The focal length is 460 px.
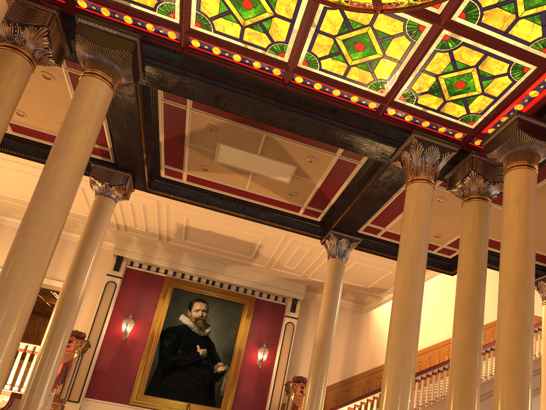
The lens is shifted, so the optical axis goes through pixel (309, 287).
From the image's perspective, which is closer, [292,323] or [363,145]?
[363,145]

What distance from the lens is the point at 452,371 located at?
5.36 meters

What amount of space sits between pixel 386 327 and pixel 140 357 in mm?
7194

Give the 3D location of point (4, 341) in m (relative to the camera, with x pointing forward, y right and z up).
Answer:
(4.07, -2.67, -0.47)

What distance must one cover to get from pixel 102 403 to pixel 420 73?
33.7 ft

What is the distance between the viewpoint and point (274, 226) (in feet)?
29.7

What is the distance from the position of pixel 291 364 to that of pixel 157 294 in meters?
4.22

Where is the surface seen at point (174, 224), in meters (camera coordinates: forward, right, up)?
(10.78, -3.17, 1.47)

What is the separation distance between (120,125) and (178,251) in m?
5.97

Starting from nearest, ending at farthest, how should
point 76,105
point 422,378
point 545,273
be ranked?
point 76,105 → point 545,273 → point 422,378

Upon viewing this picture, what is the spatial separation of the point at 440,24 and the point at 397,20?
1.41 ft

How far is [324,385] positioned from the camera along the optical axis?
8047 millimetres

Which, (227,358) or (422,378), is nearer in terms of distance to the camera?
(422,378)

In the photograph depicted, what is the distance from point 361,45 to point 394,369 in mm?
3528

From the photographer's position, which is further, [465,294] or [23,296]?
[465,294]

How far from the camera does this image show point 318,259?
11.4 metres

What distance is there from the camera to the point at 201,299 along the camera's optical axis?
12744mm

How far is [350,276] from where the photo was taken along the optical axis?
12.1 meters

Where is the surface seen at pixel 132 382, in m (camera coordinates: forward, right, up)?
(11.73, -4.45, -2.40)

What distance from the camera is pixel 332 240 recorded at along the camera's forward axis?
8.75m

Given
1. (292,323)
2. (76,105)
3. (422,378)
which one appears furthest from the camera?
(292,323)

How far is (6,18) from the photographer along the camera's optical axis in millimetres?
4675

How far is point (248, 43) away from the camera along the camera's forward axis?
5.24 meters
